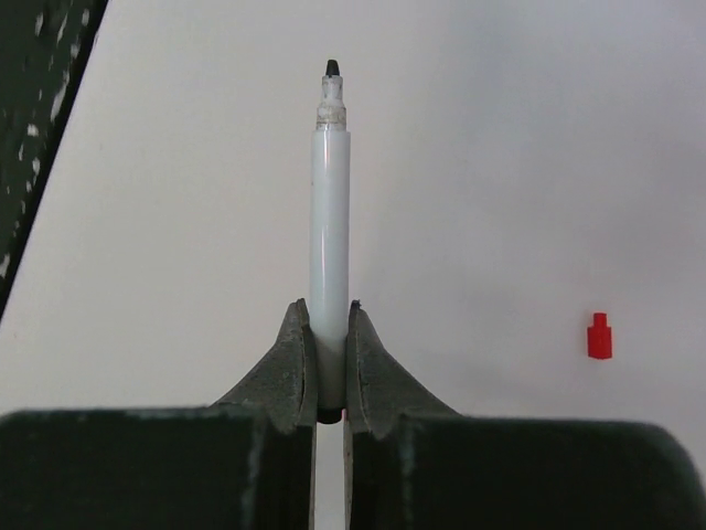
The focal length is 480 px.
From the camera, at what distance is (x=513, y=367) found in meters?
0.341

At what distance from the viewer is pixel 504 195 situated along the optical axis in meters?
0.335

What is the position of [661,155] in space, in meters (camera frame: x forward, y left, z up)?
(0.388, -0.249, 0.089)

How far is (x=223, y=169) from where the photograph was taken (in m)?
0.265

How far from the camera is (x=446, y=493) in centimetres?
3.1

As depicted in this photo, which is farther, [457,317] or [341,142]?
[457,317]

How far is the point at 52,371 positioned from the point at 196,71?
0.176 meters

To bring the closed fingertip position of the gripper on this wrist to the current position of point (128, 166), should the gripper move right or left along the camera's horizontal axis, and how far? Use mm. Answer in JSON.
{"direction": "left", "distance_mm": 113}

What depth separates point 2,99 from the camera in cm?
22.4

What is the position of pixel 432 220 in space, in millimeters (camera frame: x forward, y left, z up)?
(315, -52, 29)

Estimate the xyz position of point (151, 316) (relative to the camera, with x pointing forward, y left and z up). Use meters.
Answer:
(0.253, 0.109, -0.028)

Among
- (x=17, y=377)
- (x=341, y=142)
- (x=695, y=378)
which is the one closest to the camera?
(x=341, y=142)

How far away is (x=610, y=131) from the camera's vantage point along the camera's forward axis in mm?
368

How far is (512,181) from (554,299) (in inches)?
3.65

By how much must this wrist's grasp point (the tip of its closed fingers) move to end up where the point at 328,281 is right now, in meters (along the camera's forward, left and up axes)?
(-0.037, 0.000, 0.013)

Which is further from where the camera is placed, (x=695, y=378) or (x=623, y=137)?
(x=695, y=378)

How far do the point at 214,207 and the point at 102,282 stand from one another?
0.071 metres

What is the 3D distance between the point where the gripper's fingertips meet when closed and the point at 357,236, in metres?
0.151

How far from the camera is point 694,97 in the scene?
1.314 ft

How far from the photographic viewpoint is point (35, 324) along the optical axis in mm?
233

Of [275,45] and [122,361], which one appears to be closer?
[122,361]

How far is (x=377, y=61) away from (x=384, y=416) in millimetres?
271

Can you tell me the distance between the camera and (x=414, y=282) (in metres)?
0.311

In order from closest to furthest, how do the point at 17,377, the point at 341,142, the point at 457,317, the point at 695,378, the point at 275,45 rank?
1. the point at 341,142
2. the point at 17,377
3. the point at 275,45
4. the point at 457,317
5. the point at 695,378

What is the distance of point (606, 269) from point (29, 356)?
385 mm

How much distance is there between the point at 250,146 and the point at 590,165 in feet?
0.834

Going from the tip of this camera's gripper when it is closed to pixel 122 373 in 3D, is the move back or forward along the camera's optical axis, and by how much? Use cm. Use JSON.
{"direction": "forward", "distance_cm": 9.9}
